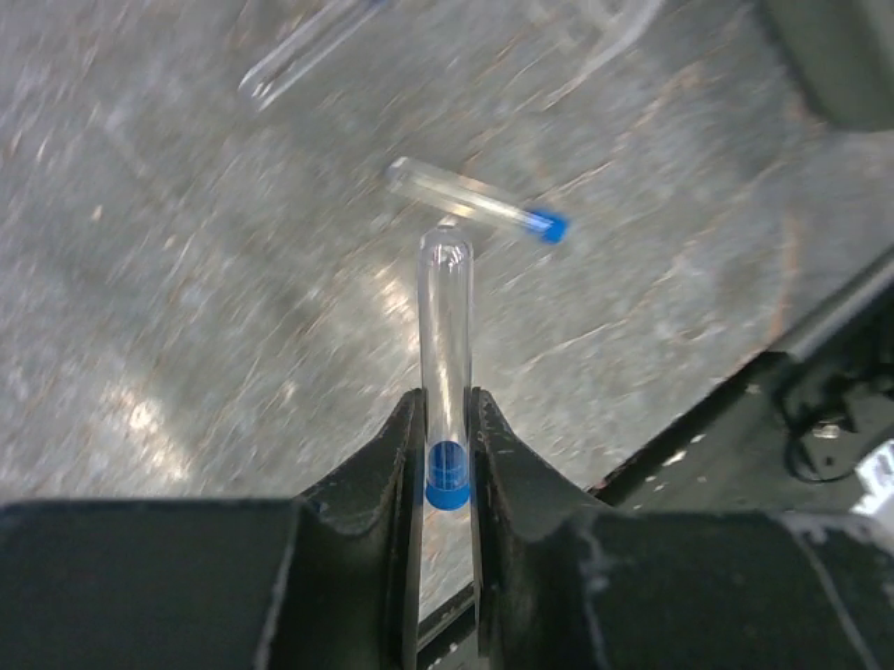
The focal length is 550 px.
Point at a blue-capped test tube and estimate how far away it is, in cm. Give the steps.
Pixel: (467, 198)
Edges: (388, 172), (565, 231)
Apparent size = sqrt((565 - 388)^2 + (231 - 172)^2) = 187 px
Actual size ≈ 8.5 cm
Depth = focal length * actual size / apparent size = 550 * 8.5 / 187 = 25.0 cm
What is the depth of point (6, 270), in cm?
19.3
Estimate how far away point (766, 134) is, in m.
0.304
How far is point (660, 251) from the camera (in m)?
0.284
